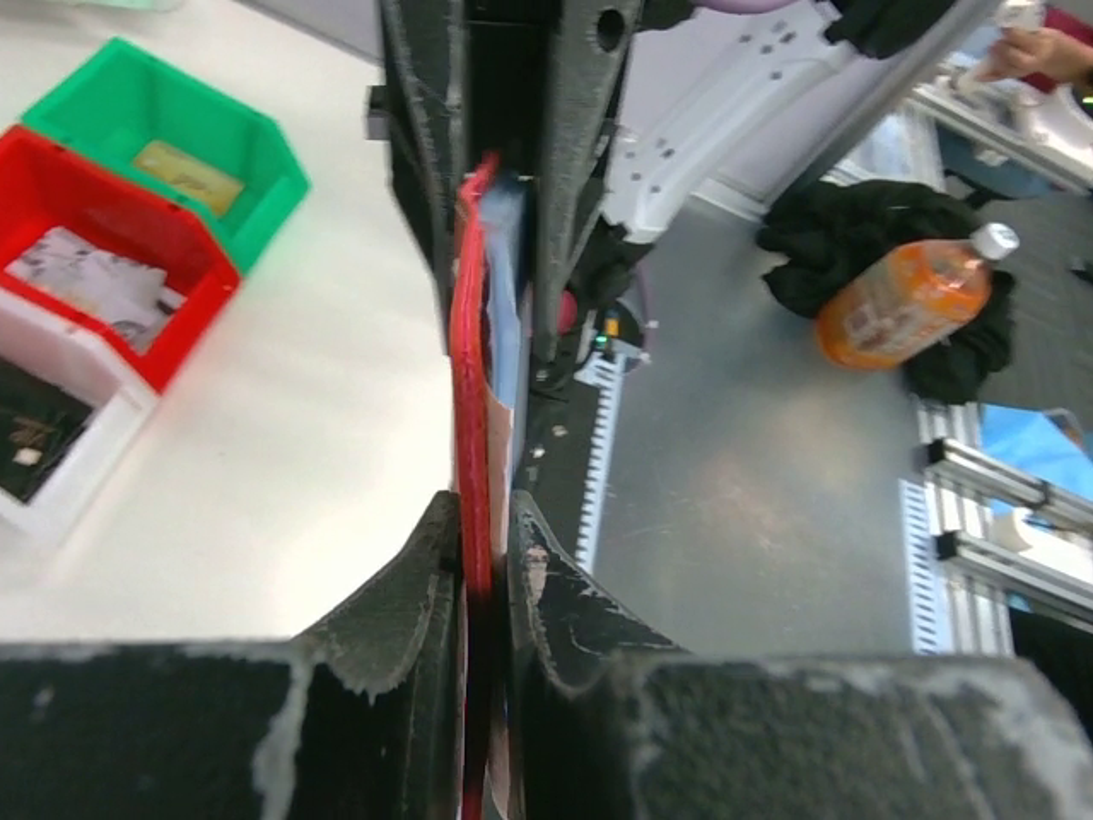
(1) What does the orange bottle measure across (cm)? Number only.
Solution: 10
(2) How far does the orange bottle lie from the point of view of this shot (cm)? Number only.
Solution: 73
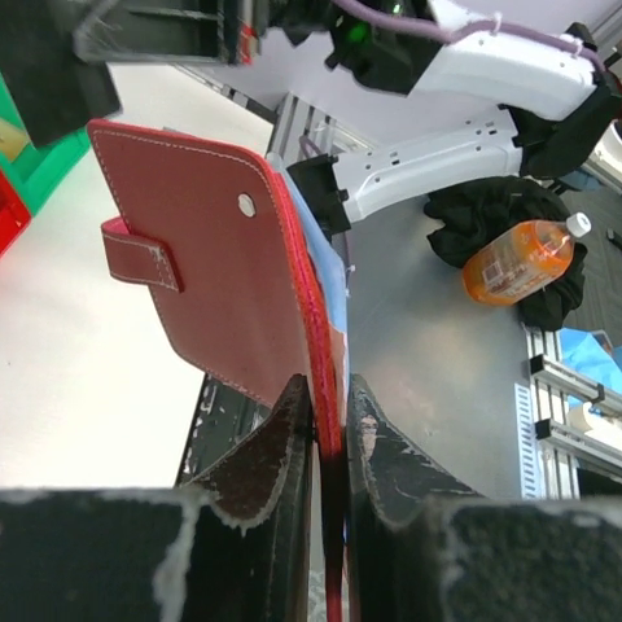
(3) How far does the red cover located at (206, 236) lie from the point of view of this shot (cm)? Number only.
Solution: 17
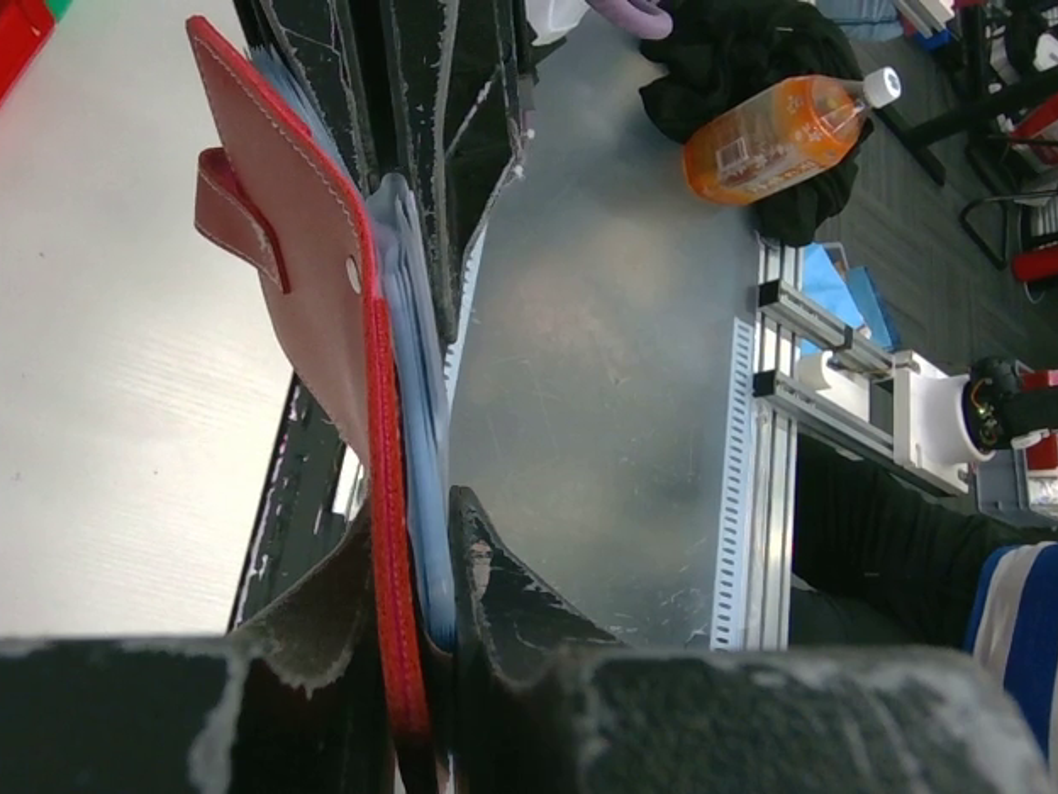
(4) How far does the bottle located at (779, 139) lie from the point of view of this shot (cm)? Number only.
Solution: 71
